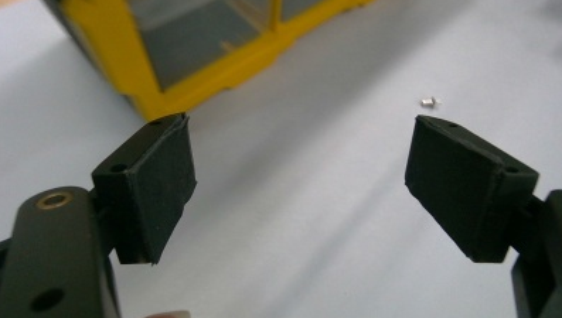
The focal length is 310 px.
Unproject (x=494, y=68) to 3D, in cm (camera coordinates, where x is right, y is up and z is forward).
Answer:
(22.3, 9.5, 31.8)

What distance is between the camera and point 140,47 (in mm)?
180

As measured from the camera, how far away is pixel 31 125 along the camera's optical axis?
0.241 metres

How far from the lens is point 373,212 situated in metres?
0.229

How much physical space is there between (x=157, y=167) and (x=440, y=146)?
0.083 metres

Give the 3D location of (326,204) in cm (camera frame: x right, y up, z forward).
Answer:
(3.4, -3.4, 22.9)

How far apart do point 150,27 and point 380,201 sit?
19.5 cm

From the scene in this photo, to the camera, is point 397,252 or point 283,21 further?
point 283,21

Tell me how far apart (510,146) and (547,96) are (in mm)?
88

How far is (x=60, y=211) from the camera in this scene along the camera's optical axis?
67mm

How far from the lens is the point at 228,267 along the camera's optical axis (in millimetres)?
202

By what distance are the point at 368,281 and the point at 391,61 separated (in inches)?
8.47

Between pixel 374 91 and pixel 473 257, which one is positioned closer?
pixel 473 257

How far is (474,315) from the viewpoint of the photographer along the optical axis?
0.200 meters

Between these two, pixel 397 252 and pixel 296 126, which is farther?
pixel 296 126

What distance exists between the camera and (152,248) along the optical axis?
0.265 ft

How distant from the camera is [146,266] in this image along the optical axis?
0.198 meters
